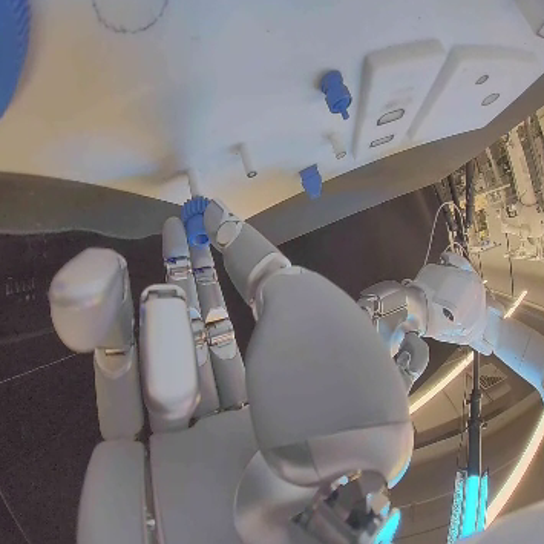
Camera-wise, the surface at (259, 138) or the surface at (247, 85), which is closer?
the surface at (247, 85)
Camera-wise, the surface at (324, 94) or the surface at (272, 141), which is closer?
the surface at (324, 94)
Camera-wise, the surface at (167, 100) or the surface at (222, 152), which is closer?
the surface at (167, 100)
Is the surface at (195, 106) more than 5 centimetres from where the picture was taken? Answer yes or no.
yes
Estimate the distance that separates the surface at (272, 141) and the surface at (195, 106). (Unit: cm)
6.8 centimetres
